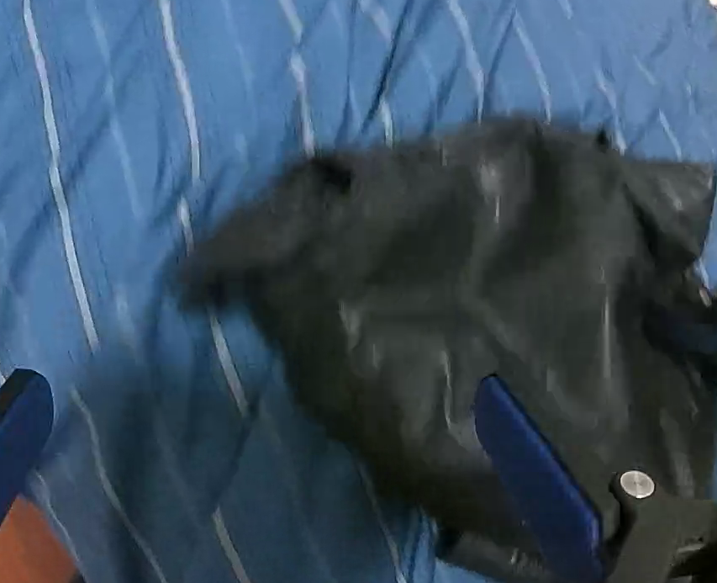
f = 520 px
<question>Need to know if pixel (434, 33) is further from the camera than the blue cover @ (173, 30).</question>
<answer>Yes</answer>
<question>Estimate, in the real 3D scene, the distance from the blue cover @ (173, 30) to pixel (141, 412). Reply in plain English.</question>
<answer>About 6.4 in apart.</answer>
<question>In three-dimensional space, how far apart are pixel (429, 57) and pixel (42, 323)? Reply in plain English.</question>
<answer>I get 8.4 in.</answer>
<question>Please tell me the depth of pixel (141, 412) as seen from the camera. Reply in plain English.</question>
<answer>7.0 in, roughly.</answer>
<question>From this vantage point, how far off is pixel (42, 323)? Reply in plain English.</question>
<answer>Approximately 6.6 in.</answer>
<question>What distance separates pixel (434, 33) from pixel (7, 416)? Reply in plain English.</question>
<answer>It's about 9.7 in.</answer>
